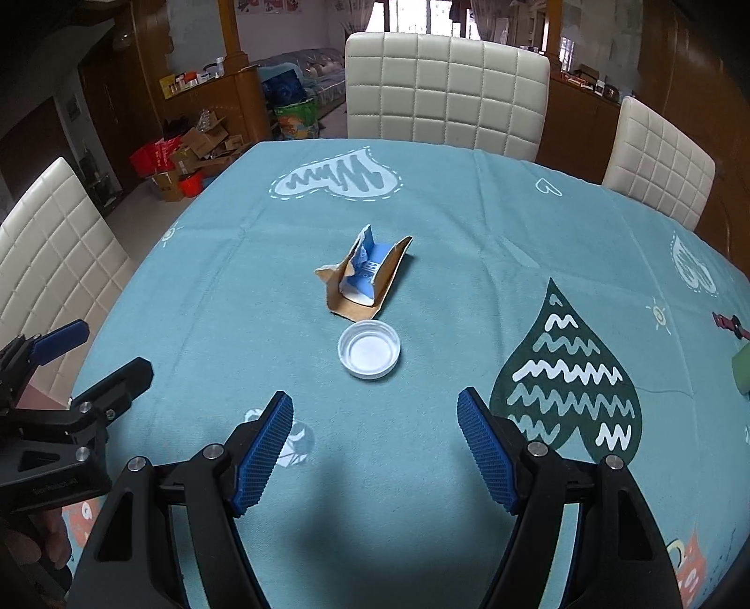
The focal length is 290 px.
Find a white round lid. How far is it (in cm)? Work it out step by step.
Position in the image: (368, 345)
Edge pixels: (338, 349), (400, 349)
Span in pixels = 400 − 338 = 62 px
Real span ≈ 4.1 cm
Depth = focal length × real span ÷ span in pixels = 290 × 4.1 ÷ 62 = 19.2 cm
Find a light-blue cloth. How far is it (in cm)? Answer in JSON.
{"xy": [376, 508], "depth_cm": 13.9}
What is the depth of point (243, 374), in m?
0.189
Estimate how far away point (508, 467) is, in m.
0.067
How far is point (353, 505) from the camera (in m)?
0.141
